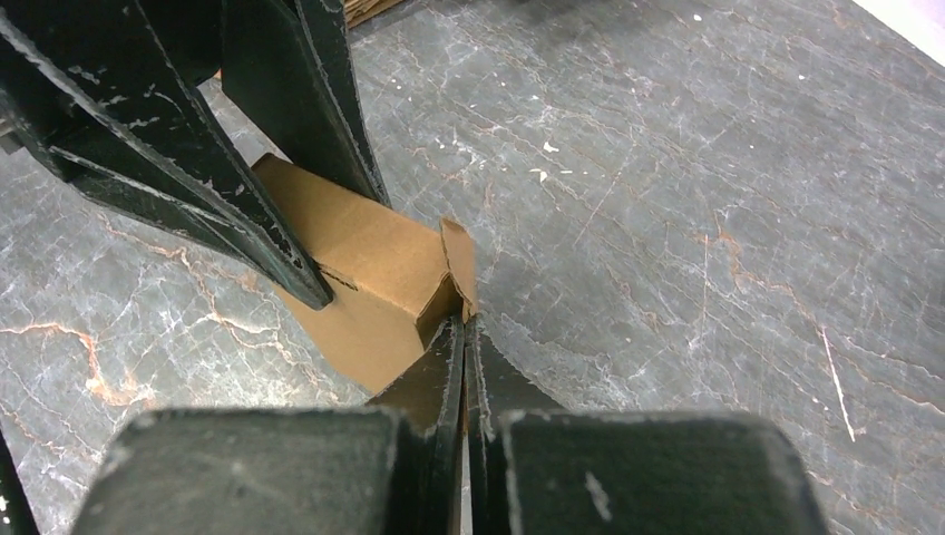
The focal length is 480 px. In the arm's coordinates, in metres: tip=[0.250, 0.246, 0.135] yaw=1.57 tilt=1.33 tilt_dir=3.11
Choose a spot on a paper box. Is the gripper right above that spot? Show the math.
Paper box: at (398, 266)
Spot straight below the gripper: (465, 323)
Gap right in the picture: about -0.021 m
Gap up in the picture: about 0.010 m
Picture right, in the arm's axes = (cos(yaw), sin(yaw)) = (cos(1.57), sin(1.57)) = (0.001, 1.000)
Picture up, in the arm's axes = (-sin(yaw), cos(yaw)) = (-1.000, 0.001)
Move = gap right * picture right + gap up * picture up = -0.021 * (0.001, 1.000) + 0.010 * (-1.000, 0.001) = (-0.010, -0.021) m
New position = tip + move = (0.250, 0.246) + (-0.010, -0.021) = (0.240, 0.225) m
Length of the move = sqrt((-0.010)^2 + (-0.021)^2) = 0.023 m
Lined up (within 0.02 m)? 0.023 >= 0.02, so no
